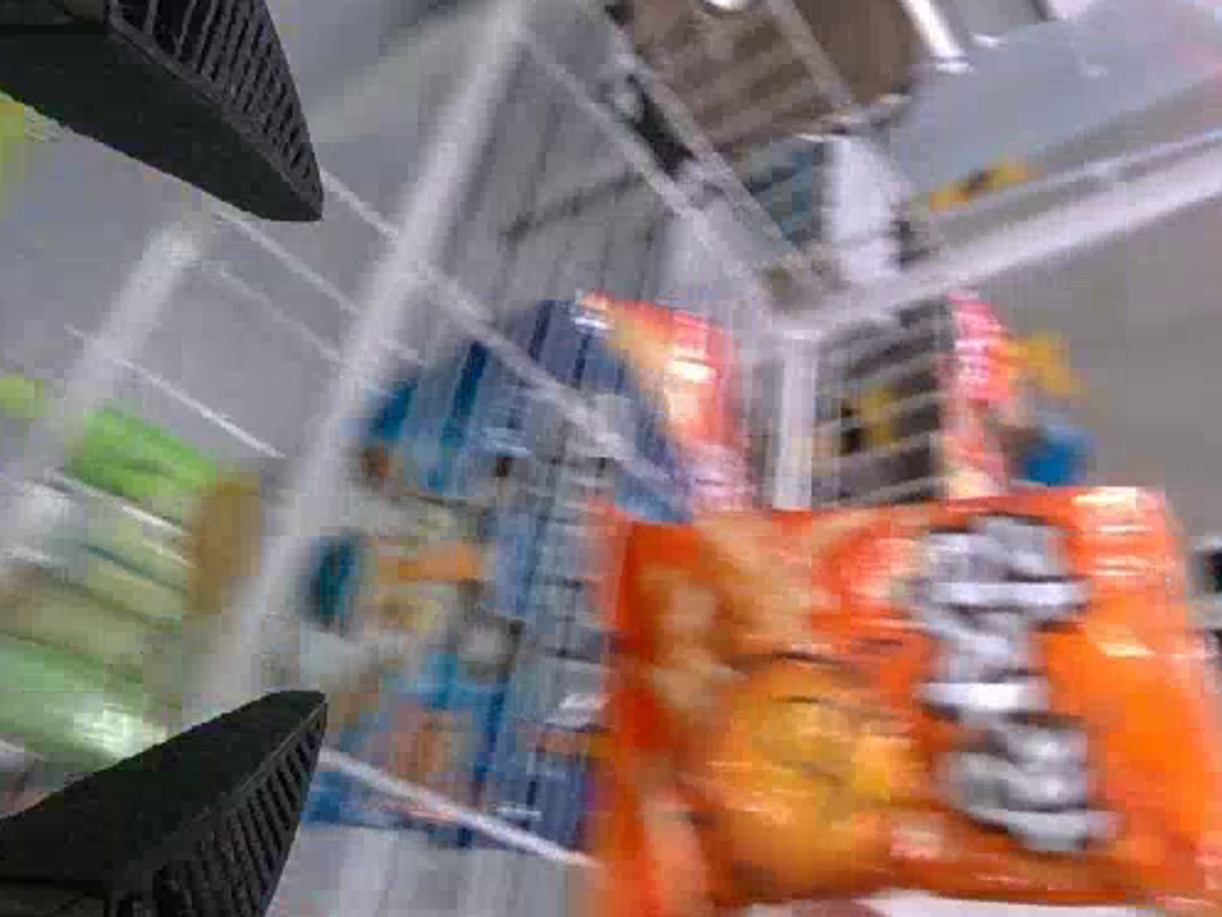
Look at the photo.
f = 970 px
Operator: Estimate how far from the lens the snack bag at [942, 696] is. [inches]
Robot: About 12.5 inches.
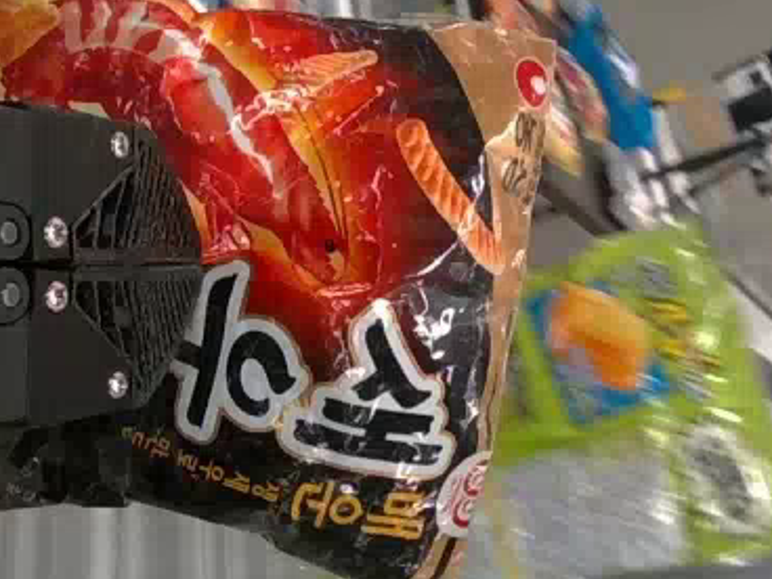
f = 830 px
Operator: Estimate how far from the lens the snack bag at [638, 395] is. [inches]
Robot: About 14.4 inches.
